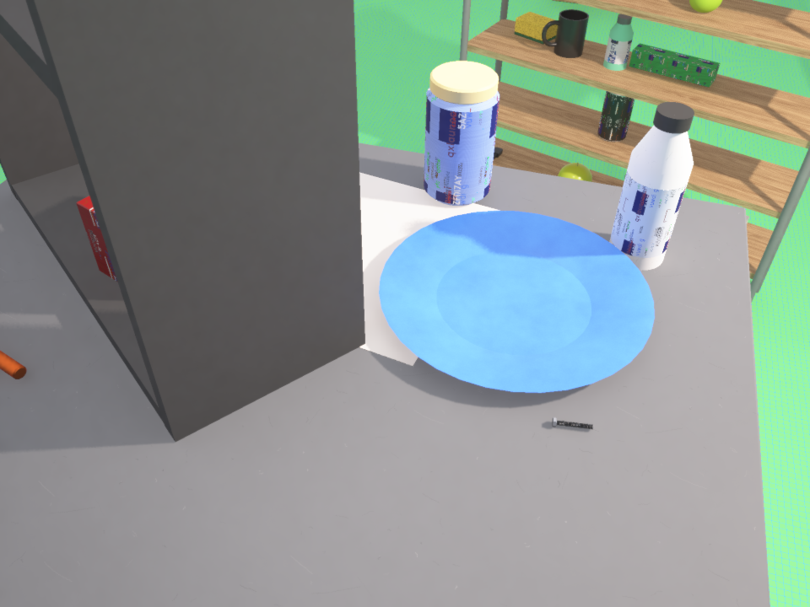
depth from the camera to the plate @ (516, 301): 65.1cm
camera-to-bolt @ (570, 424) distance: 55.0cm
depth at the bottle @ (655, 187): 63.2cm
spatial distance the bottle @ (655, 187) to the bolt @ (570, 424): 22.4cm
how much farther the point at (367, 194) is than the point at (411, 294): 13.3cm
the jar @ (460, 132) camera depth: 70.1cm
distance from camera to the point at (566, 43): 166.3cm
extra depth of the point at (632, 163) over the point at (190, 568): 17.2cm
